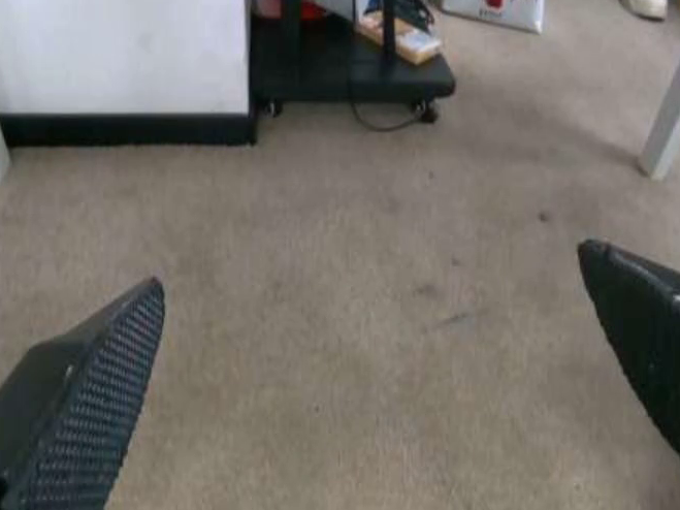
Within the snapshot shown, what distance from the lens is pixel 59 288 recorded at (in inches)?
26.27

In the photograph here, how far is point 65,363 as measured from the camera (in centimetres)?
8.3

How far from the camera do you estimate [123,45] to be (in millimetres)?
811

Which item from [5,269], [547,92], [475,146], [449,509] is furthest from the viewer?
[547,92]

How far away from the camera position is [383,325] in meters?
0.679

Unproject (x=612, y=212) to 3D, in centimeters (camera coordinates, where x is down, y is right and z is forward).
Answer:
(-5.7, 49.0, 89.9)

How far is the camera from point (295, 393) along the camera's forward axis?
1.963 ft

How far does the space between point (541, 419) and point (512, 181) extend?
16.46 inches

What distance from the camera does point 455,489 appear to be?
0.541m

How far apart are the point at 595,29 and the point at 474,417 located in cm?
125.2

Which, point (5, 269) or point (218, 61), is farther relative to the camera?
point (218, 61)

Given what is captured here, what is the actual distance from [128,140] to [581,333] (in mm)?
777

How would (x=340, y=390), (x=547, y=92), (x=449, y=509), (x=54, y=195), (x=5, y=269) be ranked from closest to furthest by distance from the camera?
(x=449, y=509) < (x=340, y=390) < (x=5, y=269) < (x=54, y=195) < (x=547, y=92)

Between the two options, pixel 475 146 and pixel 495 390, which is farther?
pixel 475 146

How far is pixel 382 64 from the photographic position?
1019mm

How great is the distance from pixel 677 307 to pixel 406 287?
25.37 inches

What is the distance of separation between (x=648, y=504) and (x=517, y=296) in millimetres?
256

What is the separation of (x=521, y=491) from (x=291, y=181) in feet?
1.683

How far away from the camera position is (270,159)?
903mm

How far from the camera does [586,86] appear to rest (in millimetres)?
1224

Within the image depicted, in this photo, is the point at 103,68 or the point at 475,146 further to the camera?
the point at 475,146

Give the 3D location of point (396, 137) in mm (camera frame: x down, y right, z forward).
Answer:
(-173, 116, 988)

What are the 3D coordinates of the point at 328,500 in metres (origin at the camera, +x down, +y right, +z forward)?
(0.190, -0.010, 0.519)
